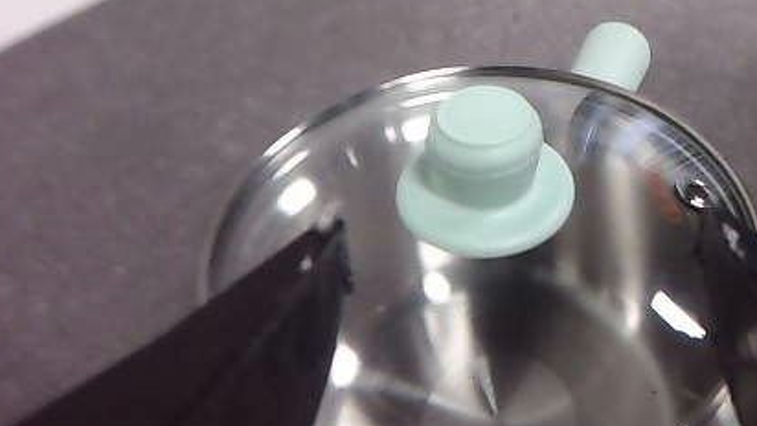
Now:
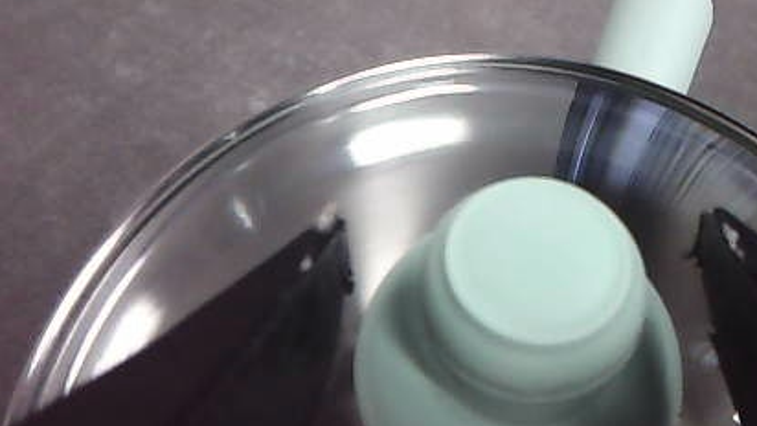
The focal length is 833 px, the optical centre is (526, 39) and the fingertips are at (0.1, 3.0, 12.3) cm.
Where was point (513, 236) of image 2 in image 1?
[472, 107]
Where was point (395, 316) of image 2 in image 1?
[417, 170]
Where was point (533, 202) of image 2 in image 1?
[484, 96]
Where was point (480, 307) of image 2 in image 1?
[453, 132]
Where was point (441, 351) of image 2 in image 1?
[436, 161]
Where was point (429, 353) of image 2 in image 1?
[431, 172]
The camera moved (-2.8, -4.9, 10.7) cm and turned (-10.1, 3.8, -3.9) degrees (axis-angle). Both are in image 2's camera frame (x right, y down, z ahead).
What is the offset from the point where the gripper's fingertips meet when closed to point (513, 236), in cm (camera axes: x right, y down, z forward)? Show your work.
In image 1: (472, 107)
Lens distortion: small
Corrected for the turn = (472, 107) rotated by (10.1, -3.8, 3.9) degrees = (416, -46)
Disparity in y = -46 - 236 = -282 px
Pixels from centre = -46 - 39 = -85 px
Depth = (focal length * move down - pixels from centre * move ahead) / disparity = (833 * (-4.9) - (-85) * 10.7) / (-282) = (-4081.7 - (-909.5)) / (-282) = -3172.2 / (-282) = 11.2 cm
Right of the camera = (x - centre x) * depth / focal length = (513 - 526) * 11.2 / 833 = -0.2 cm
Down from the camera = (y - centre y) * depth / focal length = (236 - 39) * 11.2 / 833 = 2.6 cm
Offset = (right, down, depth) - fingertips = (-0.2, 2.6, 11.2) - (0.1, 3.0, 12.3) = (-0.3, -0.4, -1.1) cm
Would the fingertips close on that exact spot? yes
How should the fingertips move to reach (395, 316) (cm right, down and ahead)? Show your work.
In image 1: (417, 170)
Lens distortion: small
Corrected for the turn = (417, 170) rotated by (10.1, -3.8, 3.9) degrees = (358, 13)
Disparity in y = 13 - 316 = -303 px
Pixels from centre = 13 - 39 = -26 px
Depth = (focal length * move down - pixels from centre * move ahead) / disparity = (833 * (-4.9) - (-26) * 10.7) / (-303) = (-4081.7 - (-278.2)) / (-303) = -3803.5 / (-303) = 12.6 cm
Right of the camera = (x - centre x) * depth / focal length = (395 - 526) * 12.6 / 833 = -2.0 cm
Down from the camera = (y - centre y) * depth / focal length = (316 - 39) * 12.6 / 833 = 4.2 cm
Offset = (right, down, depth) - fingertips = (-2.0, 4.2, 12.6) - (0.1, 3.0, 12.3) = (-2.1, 1.2, 0.3) cm
Would the fingertips close on that exact spot? maybe
